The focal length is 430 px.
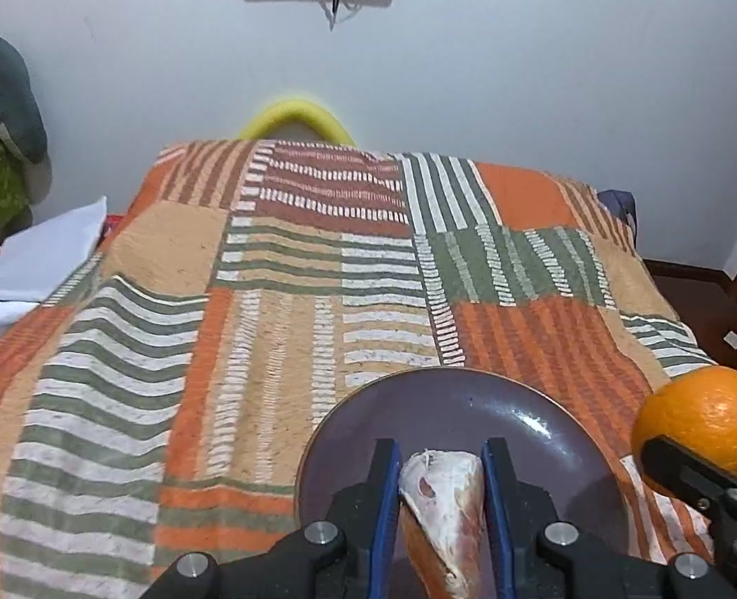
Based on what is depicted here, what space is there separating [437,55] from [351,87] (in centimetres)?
26.9

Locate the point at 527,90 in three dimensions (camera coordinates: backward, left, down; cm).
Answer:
(-118.4, -47.1, -68.1)

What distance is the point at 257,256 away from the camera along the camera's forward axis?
39.8 cm

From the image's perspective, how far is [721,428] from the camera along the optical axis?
0.115 metres

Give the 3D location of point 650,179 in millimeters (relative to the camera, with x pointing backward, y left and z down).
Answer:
(-1386, -1086, -512)

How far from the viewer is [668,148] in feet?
4.244

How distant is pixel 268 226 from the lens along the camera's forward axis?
42.7cm

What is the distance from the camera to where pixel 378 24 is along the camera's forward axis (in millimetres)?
1048

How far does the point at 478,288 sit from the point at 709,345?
1538 millimetres

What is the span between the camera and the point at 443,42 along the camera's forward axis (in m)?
1.090

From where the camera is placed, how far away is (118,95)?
1059mm

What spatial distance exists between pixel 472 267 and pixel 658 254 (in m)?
1.706

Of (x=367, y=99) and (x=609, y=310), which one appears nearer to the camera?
(x=609, y=310)

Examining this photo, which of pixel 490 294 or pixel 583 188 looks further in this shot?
pixel 583 188

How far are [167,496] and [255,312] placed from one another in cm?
17.9

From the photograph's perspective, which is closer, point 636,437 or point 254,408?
point 636,437

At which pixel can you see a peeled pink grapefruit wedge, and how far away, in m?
(446, 534), 0.088 m

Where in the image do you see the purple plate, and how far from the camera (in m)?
(443, 409), 0.266 m

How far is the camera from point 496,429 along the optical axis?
0.259 metres
